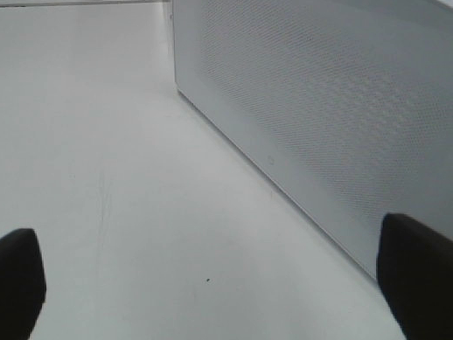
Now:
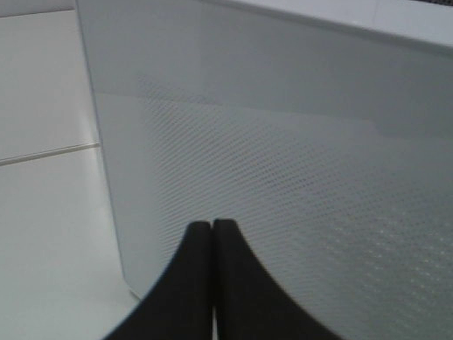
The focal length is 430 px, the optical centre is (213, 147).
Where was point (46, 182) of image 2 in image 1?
[127, 20]
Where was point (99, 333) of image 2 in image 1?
[156, 111]
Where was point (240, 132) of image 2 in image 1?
out of view
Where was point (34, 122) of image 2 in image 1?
out of view
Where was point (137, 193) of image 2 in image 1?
[191, 19]
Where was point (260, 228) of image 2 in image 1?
[252, 37]
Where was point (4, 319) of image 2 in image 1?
[101, 94]
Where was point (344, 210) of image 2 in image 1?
[288, 23]
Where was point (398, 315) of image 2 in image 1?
[304, 79]
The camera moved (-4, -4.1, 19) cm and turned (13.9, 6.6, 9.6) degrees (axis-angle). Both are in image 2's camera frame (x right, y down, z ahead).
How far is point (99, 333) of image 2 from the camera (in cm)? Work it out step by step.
Same point in image 1: (156, 111)
Lens distortion: small
Corrected for the turn = (156, 111) rotated by (-13.9, -6.6, -9.6) degrees = (107, 231)
Shift in y = 231 - 333 = -102 px
Pixels from centre = 231 - 147 = 84 px
Depth = (focal length × move down - pixels from centre × move ahead) / shift = (430 × (-4.1) - 84 × 19) / (-102) = (-1763 - 1596) / (-102) = -3359 / (-102) = 32.9 cm
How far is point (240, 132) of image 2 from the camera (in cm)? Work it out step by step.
Same point in image 1: out of view, so can't triangulate
Depth by eye ≈ 18.2 cm
